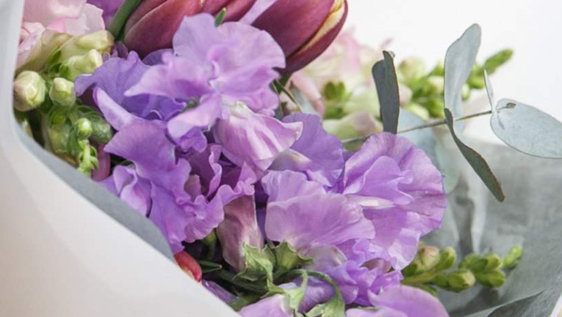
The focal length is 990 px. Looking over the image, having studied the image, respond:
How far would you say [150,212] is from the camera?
0.37m

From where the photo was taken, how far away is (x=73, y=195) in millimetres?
322

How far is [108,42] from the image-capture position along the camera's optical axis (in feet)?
1.30

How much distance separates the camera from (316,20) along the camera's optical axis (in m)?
0.42

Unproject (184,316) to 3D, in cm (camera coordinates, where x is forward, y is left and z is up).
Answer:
(34, 3, -5)

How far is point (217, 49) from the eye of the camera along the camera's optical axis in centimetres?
36

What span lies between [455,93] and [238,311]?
5.0 inches

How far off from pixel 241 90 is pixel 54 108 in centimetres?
8

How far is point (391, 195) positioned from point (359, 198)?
12mm

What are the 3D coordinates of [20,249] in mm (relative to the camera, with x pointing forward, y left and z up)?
(357, 95, -33)

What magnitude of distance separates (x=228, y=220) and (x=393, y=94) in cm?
9

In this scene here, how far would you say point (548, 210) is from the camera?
18.4 inches

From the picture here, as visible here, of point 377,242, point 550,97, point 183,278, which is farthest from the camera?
point 550,97

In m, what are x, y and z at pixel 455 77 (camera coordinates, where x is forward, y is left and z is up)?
(0.41, -0.07, 0.03)

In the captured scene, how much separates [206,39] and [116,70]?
0.04 meters

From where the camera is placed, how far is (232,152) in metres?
0.37

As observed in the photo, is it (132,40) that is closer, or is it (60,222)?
(60,222)

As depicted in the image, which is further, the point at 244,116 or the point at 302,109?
the point at 302,109

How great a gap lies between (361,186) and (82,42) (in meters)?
0.12

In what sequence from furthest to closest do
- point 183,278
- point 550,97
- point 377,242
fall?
point 550,97
point 377,242
point 183,278

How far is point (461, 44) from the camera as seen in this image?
1.36ft

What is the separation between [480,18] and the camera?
20.3 inches

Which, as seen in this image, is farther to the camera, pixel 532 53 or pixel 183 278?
pixel 532 53
